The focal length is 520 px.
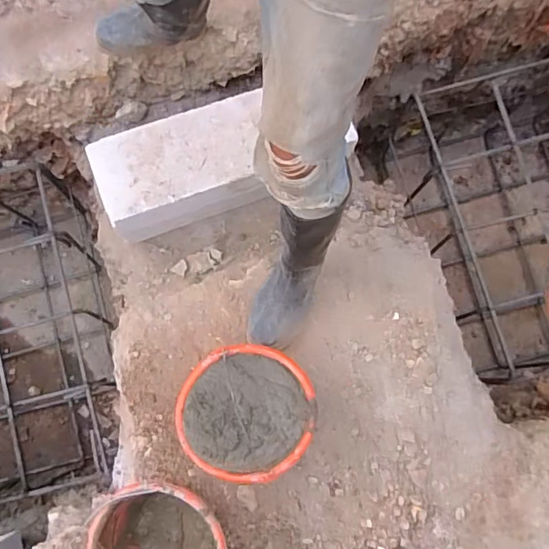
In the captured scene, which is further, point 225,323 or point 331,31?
point 225,323

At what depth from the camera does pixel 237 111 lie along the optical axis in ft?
3.991

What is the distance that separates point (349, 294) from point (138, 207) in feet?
1.631

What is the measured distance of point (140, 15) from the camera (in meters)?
1.186

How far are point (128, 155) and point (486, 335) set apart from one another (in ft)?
4.597

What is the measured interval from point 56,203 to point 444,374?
1341 millimetres

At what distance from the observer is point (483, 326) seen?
193.2cm

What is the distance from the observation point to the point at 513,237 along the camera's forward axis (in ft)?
6.661

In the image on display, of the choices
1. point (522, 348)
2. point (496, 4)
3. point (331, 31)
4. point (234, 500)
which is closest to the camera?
point (331, 31)

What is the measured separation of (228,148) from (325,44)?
24.98 inches

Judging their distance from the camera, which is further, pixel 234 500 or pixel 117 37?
pixel 117 37

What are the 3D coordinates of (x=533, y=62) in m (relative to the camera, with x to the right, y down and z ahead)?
(0.808, -0.665, 1.788)

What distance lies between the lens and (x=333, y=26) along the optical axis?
22.12 inches

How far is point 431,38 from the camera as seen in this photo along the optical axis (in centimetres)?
147.9

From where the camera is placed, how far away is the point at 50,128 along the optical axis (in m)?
1.336

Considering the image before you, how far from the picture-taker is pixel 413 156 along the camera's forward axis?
2.019 metres

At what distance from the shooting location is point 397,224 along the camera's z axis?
1.373m

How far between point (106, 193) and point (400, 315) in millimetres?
696

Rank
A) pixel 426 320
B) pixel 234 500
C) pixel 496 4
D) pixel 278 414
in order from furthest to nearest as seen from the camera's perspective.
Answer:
pixel 496 4, pixel 426 320, pixel 234 500, pixel 278 414

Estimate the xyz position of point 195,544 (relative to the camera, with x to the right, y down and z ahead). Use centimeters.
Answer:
(-15.7, 52.9, 97.1)

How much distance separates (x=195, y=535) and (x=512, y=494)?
0.653m

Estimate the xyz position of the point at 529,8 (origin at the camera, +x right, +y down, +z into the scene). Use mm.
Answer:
(665, -698, 1502)
